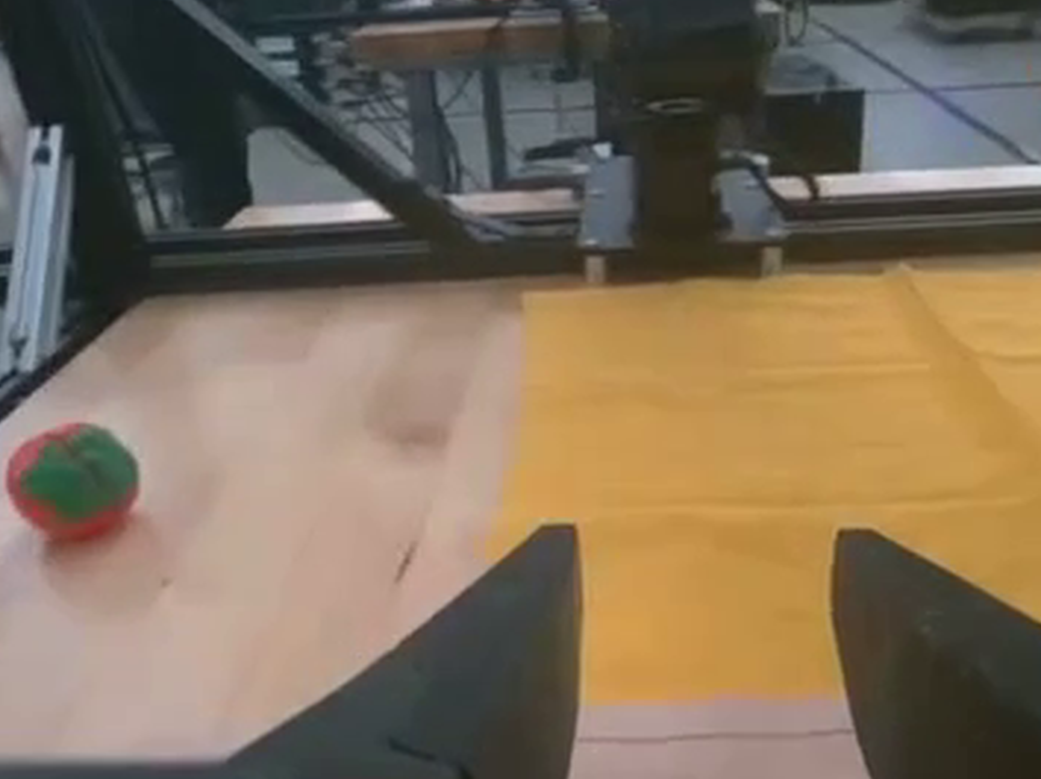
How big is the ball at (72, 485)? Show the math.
Real span ≈ 4.4 cm
Endpoints: (72, 424), (72, 539)
Span in pixels = 539 - 424 = 115 px
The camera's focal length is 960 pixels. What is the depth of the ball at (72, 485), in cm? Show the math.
Depth = focal length * real span / span in pixels = 960 * 4.4 / 115 = 36.7 cm
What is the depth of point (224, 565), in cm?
35.4
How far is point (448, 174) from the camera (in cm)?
187.1
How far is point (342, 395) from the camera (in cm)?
46.8
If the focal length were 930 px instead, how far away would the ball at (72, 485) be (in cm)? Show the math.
Depth = focal length * real span / span in pixels = 930 * 4.4 / 115 = 35.6 cm
